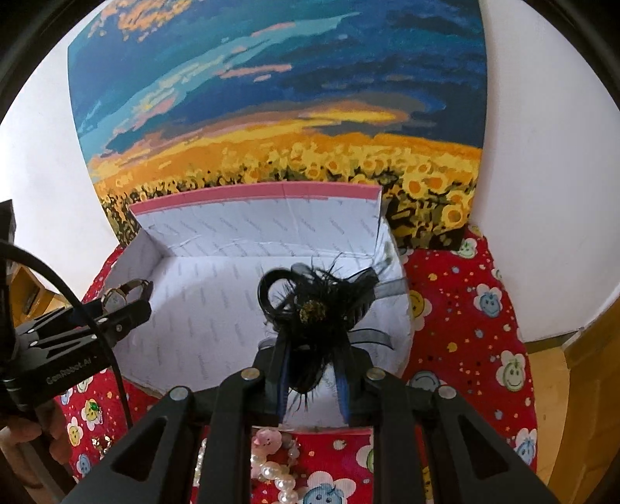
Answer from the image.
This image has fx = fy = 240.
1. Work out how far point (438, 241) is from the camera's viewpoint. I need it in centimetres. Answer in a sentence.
The depth of point (438, 241) is 23.4 cm.
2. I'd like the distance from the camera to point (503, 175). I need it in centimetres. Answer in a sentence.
Point (503, 175) sits 20.4 cm from the camera.
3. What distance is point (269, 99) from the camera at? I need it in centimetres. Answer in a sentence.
Seen from the camera, point (269, 99) lies at a depth of 16.3 cm.
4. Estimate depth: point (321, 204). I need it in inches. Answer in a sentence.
Looking through the camera, point (321, 204) is about 7.4 in away.
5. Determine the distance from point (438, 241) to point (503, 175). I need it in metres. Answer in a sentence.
Taking depth into account, point (438, 241) and point (503, 175) are 0.132 m apart.
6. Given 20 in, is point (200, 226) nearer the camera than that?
yes
